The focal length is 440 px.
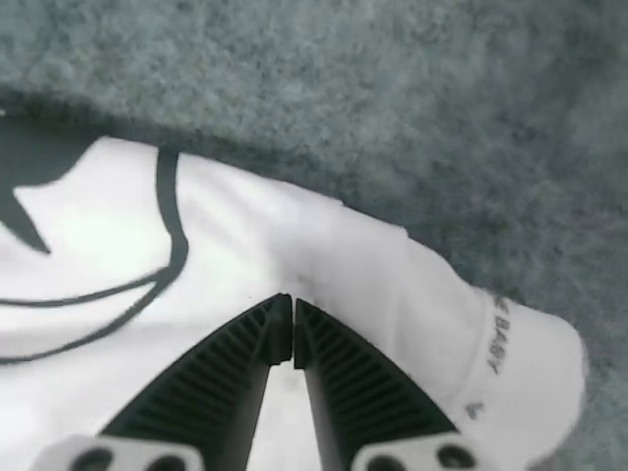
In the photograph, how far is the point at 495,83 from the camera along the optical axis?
0.375 feet

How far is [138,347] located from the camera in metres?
0.12

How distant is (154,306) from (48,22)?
0.07 meters

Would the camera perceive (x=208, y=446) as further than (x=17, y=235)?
No

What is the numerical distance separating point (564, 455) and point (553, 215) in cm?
8.8

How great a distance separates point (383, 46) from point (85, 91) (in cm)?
7.4

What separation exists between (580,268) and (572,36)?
0.211ft

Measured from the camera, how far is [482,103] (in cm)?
11.6

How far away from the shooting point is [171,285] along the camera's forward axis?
119mm

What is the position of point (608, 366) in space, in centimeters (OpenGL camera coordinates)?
(9.2, -4.2, -14.3)

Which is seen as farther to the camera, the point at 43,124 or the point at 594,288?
the point at 594,288

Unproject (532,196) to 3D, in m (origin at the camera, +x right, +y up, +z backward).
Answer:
(0.058, 0.011, -0.124)

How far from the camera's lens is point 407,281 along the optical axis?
11.9cm

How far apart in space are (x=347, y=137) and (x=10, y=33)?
0.09 meters

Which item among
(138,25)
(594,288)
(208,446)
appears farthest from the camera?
(594,288)

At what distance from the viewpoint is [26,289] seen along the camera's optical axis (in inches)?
4.53

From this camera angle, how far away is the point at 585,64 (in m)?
0.11

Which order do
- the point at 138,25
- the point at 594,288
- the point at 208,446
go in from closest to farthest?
the point at 208,446 → the point at 138,25 → the point at 594,288

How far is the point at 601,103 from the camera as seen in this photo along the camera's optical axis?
11.7 centimetres

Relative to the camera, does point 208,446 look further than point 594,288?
No

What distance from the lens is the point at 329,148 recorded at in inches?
4.61

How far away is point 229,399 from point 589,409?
0.12 metres

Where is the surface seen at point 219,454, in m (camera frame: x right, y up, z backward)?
(-0.019, -0.039, -0.079)
